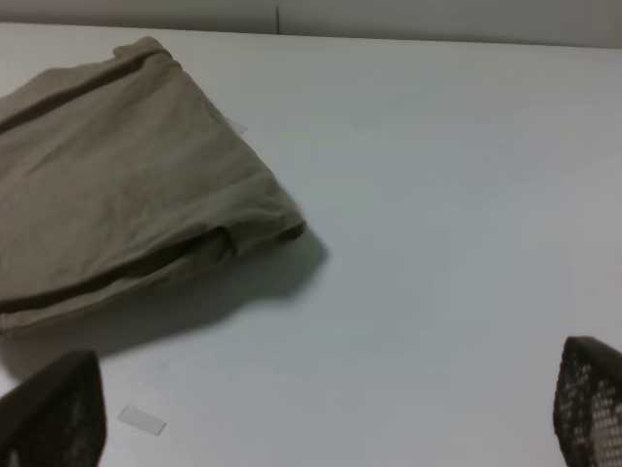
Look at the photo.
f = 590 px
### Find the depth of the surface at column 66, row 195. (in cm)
45.5 cm.

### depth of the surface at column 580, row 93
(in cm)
61.3 cm.

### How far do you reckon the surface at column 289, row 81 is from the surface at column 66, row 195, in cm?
26.4 cm.

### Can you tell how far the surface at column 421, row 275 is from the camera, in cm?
46.6 cm.

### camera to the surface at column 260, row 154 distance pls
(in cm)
54.9 cm.

